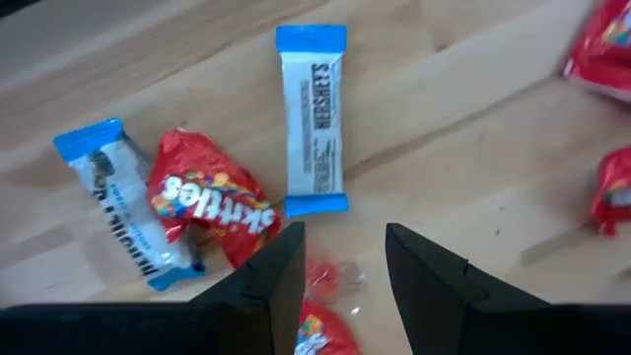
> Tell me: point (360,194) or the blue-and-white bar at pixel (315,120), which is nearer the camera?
blue-and-white bar at pixel (315,120)
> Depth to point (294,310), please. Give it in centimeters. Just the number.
8.0
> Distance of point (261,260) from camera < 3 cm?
No.
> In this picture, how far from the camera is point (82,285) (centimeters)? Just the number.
17.9
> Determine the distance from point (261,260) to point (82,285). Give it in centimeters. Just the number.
16.4
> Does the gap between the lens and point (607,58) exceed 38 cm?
No.
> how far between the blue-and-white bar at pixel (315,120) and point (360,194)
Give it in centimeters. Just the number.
5.1
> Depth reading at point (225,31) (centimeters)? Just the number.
15.6
